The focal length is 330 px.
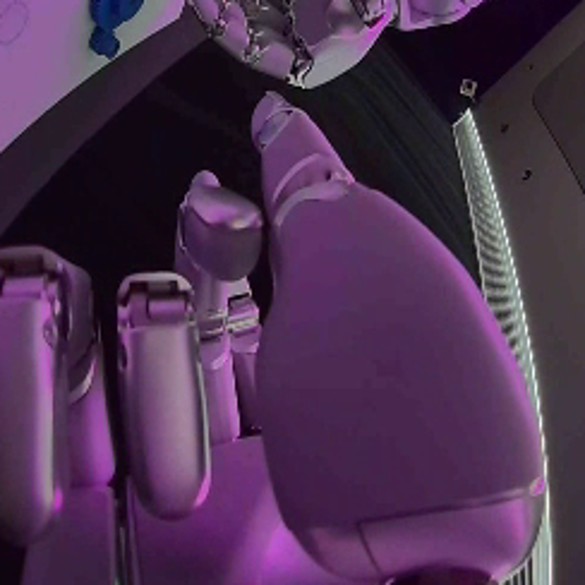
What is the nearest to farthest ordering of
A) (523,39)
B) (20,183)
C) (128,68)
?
(20,183) < (128,68) < (523,39)

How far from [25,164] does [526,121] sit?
2775 mm

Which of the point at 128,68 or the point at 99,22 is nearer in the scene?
the point at 99,22

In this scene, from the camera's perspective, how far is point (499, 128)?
2.093 m

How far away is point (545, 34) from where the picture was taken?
1.927m

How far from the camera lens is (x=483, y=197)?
6.833 ft

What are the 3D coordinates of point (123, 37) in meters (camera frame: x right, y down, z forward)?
(-0.169, -0.198, 0.249)

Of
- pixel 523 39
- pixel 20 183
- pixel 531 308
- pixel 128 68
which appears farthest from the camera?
pixel 523 39

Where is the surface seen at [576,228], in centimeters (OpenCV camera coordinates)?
(164.8, -24.1, 141.9)

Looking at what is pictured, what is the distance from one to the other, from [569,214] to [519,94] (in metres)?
1.041

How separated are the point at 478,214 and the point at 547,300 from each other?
0.780m

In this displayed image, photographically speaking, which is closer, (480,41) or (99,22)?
(99,22)

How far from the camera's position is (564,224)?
1.501m

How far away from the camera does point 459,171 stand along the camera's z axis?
2.263 m

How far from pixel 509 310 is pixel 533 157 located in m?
0.915

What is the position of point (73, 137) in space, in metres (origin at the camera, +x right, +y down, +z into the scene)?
(-0.236, -0.126, 0.280)

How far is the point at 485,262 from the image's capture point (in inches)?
76.35

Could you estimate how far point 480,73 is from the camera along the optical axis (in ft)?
7.289

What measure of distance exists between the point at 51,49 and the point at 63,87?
0.152 feet

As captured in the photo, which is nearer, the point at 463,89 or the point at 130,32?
the point at 130,32

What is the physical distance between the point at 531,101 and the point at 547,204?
80.7cm

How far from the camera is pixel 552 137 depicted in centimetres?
168.3

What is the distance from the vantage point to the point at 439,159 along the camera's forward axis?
2.025 meters
